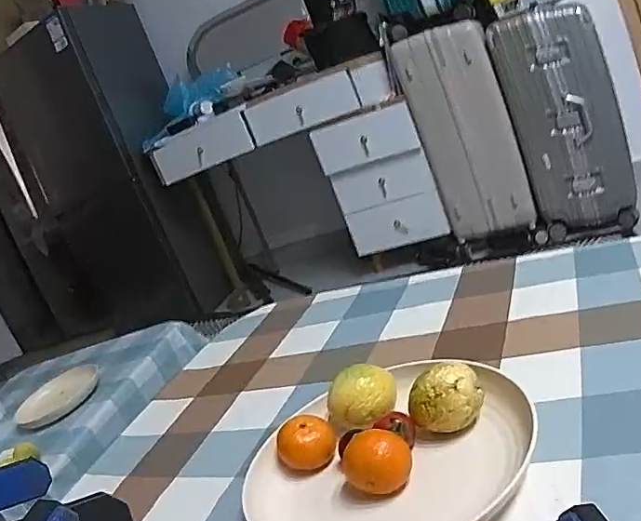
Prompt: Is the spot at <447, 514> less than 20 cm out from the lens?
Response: No.

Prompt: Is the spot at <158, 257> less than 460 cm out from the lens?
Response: Yes.

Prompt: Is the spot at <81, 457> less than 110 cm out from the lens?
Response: Yes.

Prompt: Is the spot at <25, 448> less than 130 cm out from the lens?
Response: Yes.

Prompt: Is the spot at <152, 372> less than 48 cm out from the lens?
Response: No.

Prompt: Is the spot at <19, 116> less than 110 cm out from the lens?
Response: No.

